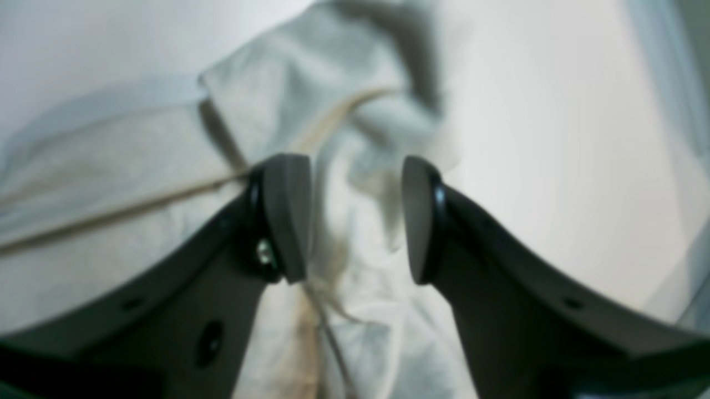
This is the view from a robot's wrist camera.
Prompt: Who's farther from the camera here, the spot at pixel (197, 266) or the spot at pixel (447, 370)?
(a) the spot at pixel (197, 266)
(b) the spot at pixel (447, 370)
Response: (b) the spot at pixel (447, 370)

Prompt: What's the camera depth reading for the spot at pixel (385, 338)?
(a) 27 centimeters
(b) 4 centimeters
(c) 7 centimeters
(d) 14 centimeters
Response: (a) 27 centimeters

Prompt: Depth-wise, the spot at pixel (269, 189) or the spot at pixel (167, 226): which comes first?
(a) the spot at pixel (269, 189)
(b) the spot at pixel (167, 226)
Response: (a) the spot at pixel (269, 189)

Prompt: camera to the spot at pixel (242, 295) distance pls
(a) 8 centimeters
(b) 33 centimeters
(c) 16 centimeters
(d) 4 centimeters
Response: (a) 8 centimeters

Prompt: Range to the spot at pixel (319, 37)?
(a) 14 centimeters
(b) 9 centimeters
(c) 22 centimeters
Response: (c) 22 centimeters

